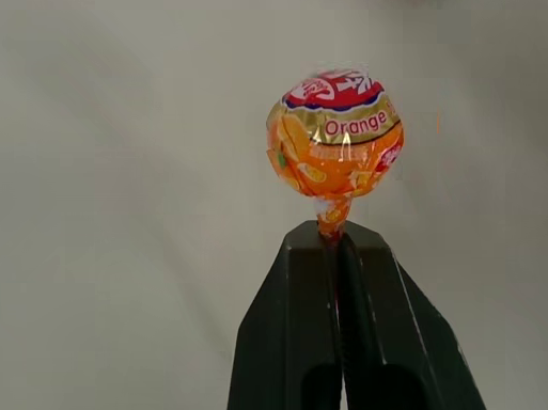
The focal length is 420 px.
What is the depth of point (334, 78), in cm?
8.5
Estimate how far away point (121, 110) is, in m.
0.127
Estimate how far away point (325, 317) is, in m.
0.065
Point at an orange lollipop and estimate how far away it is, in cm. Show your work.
Location: (334, 147)
Endpoints: (286, 181), (390, 101)
Apparent size = √((390 − 286)² + (181 − 101)²) = 131 px
True size ≈ 2.7 cm
Distance from the camera = focal length × true size ÷ apparent size = 420 × 2.7 ÷ 131 = 8.7 cm
